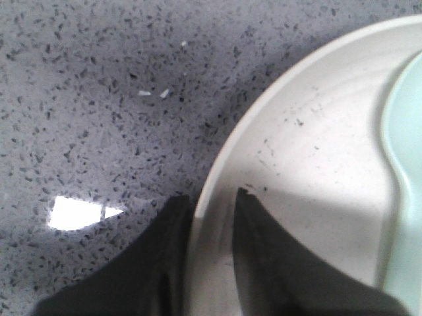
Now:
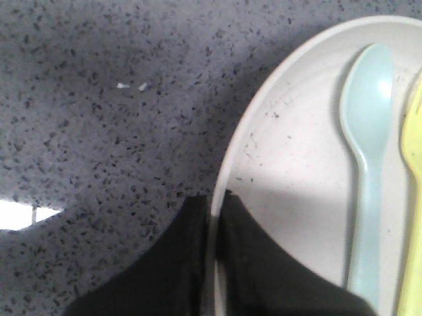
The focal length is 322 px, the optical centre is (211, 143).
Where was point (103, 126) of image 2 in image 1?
[123, 136]
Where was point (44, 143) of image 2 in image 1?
[64, 155]
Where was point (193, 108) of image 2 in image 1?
[219, 116]
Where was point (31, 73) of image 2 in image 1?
[53, 83]
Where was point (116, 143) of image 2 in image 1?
[136, 154]
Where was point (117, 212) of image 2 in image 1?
[136, 228]
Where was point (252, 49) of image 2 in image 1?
[287, 46]
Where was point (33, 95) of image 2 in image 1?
[54, 105]
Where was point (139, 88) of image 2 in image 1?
[161, 95]
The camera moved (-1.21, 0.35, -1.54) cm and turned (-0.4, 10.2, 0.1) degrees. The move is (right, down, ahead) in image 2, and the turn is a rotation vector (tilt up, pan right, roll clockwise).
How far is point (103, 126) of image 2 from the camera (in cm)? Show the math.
Same point in image 1: (123, 136)
Lens distortion: small
With the camera's turn undone = (123, 136) rotated by (0.4, -10.2, -0.1) degrees = (57, 133)
Shift in x = 57 - 103 = -46 px
Pixels from centre = 57 - 211 = -154 px
Depth = (focal length * move right - pixels from centre * move ahead) / shift = (322 * (-1.21) - (-154) * (-1.54)) / (-46) = (-389.62 - 237.16) / (-46) = -626.78 / (-46) = 13.6 cm
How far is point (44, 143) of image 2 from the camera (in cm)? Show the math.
Same point in image 1: (64, 155)
Lens distortion: small
With the camera's turn undone = (64, 155) rotated by (0.4, -10.2, -0.1) degrees = (-12, 154)
Shift in x = -12 - 44 = -56 px
Pixels from centre = -12 - 211 = -223 px
Depth = (focal length * move right - pixels from centre * move ahead) / shift = (322 * (-1.21) - (-223) * (-1.54)) / (-56) = (-389.62 - 343.42) / (-56) = -733.04 / (-56) = 13.1 cm
